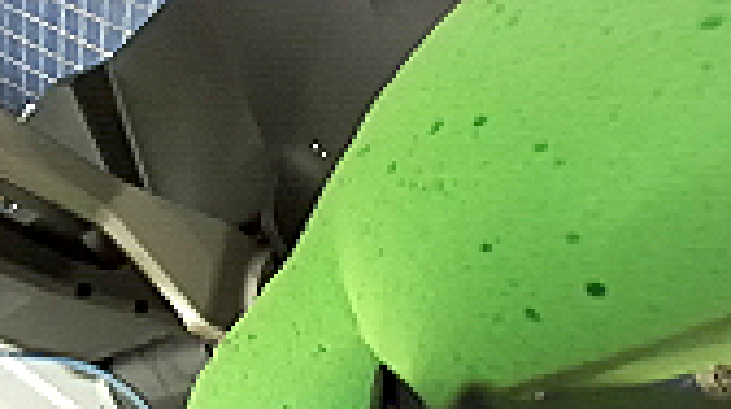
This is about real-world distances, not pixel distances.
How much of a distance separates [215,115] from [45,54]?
66.1 centimetres

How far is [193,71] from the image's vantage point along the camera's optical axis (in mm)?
367

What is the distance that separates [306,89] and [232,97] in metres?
0.10

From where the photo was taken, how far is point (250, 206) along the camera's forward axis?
0.36m

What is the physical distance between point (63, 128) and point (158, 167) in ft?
0.37

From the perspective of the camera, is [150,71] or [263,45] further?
[150,71]

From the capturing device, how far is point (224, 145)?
36.5cm

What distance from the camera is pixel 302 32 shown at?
0.28 meters

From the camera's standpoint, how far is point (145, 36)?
0.39m

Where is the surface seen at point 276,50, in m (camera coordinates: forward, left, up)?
(0.296, 0.062, 0.123)

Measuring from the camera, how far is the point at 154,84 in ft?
1.29

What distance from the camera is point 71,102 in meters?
0.40

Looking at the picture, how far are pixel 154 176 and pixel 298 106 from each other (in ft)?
0.69

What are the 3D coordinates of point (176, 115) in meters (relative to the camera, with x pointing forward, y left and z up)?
(0.386, 0.182, 0.094)

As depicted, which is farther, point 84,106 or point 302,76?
point 84,106

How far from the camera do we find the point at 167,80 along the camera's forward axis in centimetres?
38.4

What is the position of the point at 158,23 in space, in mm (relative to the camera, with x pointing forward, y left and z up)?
(384, 199, 187)

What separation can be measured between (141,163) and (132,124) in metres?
0.04

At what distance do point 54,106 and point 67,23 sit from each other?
448 millimetres

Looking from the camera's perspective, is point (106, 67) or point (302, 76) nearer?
point (302, 76)

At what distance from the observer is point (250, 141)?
351mm
